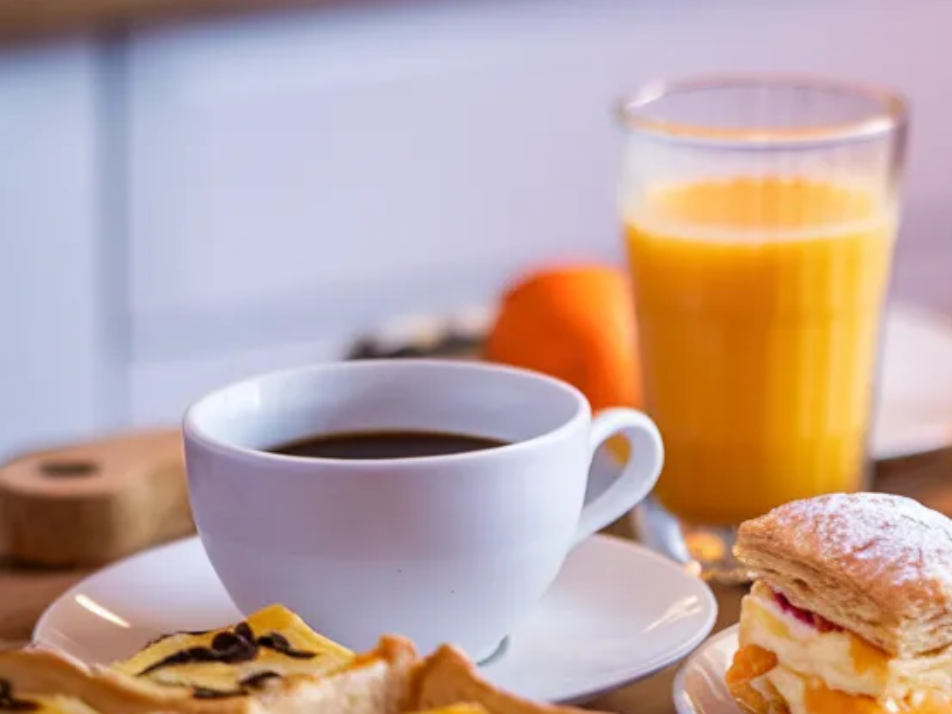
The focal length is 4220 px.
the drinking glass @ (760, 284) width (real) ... 2.6 inches
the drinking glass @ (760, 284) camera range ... 43.9 inches
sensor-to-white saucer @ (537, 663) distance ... 38.8 inches
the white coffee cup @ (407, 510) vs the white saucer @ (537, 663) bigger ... the white saucer
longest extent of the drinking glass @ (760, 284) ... 5.2 inches
